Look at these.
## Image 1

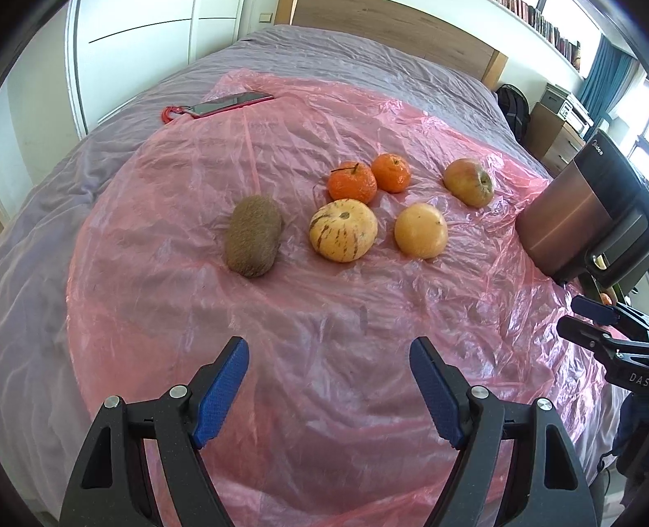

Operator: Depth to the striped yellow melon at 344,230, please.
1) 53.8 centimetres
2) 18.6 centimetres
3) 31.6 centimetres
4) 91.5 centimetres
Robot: 2) 18.6 centimetres
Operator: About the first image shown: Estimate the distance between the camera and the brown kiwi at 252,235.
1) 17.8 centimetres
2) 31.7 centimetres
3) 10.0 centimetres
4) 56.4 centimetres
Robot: 1) 17.8 centimetres
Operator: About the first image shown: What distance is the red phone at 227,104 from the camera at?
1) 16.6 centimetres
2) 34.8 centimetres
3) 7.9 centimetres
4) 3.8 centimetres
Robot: 2) 34.8 centimetres
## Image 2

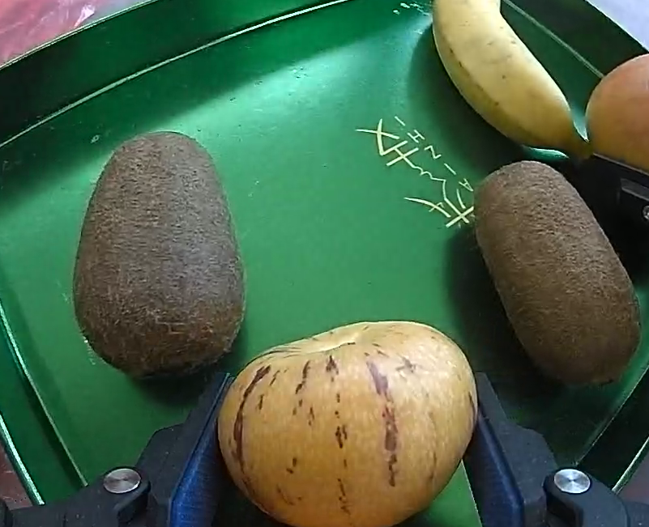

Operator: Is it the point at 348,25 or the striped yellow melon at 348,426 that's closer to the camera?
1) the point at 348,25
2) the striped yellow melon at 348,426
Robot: 2) the striped yellow melon at 348,426
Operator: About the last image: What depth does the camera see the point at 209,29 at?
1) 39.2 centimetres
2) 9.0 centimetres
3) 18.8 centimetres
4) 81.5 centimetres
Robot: 3) 18.8 centimetres
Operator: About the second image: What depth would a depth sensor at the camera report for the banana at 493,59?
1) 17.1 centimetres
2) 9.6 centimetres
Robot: 1) 17.1 centimetres
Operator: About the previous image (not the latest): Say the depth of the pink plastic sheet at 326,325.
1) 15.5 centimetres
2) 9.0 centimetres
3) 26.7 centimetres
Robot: 1) 15.5 centimetres
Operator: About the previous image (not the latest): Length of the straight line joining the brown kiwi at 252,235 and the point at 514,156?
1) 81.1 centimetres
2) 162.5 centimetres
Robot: 1) 81.1 centimetres
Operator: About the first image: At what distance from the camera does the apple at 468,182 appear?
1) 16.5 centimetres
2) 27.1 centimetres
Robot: 2) 27.1 centimetres
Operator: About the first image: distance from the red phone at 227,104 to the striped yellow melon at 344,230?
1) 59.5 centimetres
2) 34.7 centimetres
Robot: 2) 34.7 centimetres
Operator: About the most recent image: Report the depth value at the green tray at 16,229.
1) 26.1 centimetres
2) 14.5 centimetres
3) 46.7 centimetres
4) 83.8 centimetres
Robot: 2) 14.5 centimetres
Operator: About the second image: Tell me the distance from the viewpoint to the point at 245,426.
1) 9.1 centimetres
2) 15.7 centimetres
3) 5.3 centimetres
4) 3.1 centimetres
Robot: 1) 9.1 centimetres
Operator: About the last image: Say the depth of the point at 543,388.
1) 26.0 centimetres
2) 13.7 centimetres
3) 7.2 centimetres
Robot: 2) 13.7 centimetres
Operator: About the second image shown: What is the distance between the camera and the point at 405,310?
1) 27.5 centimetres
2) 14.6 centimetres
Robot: 2) 14.6 centimetres
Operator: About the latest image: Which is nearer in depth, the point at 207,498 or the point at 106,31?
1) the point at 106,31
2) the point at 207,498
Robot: 2) the point at 207,498
